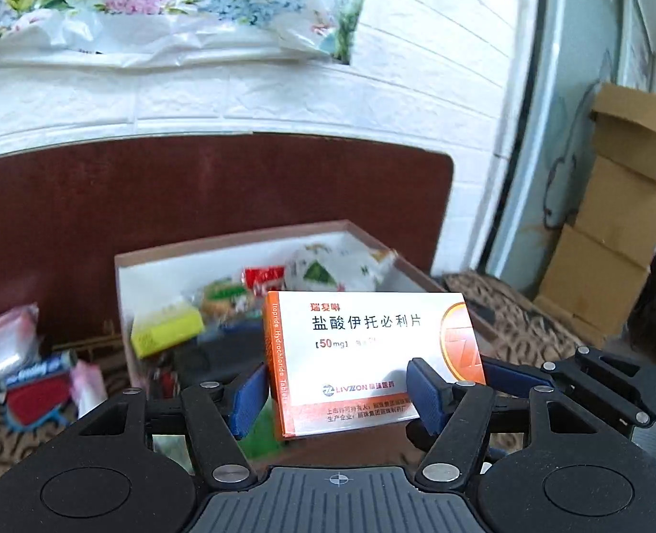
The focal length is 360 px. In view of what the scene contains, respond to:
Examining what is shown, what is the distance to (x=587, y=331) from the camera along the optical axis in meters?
1.001

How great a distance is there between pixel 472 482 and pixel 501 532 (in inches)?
0.62

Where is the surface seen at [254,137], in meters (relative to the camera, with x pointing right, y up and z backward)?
(-0.080, 0.143, -0.370)

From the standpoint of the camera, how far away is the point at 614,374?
0.450 feet

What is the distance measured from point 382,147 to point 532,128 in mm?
516

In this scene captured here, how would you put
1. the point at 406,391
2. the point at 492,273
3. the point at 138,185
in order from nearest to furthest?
the point at 406,391
the point at 138,185
the point at 492,273

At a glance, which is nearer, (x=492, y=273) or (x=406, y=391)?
(x=406, y=391)

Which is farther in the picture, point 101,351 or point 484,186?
point 484,186

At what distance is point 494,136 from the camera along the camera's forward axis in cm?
68.4

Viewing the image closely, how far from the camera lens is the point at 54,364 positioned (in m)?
0.240

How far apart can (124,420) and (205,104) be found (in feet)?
1.175

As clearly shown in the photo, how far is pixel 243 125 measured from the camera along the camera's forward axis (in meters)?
0.388

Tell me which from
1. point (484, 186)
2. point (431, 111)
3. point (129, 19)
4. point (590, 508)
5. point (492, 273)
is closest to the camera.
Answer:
point (590, 508)

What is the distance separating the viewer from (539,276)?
1171 millimetres

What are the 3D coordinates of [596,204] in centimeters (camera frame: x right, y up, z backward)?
(88.4, 21.8, -92.6)

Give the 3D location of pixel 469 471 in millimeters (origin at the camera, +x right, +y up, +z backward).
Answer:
(28, -40, -58)

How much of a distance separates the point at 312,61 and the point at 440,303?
36.4 cm

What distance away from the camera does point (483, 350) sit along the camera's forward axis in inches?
12.21

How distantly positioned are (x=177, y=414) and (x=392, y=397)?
0.294ft

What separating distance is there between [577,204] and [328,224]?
120.9 cm

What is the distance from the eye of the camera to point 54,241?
0.947 ft

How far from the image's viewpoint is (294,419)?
12.7 centimetres

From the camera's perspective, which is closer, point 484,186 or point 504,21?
point 504,21
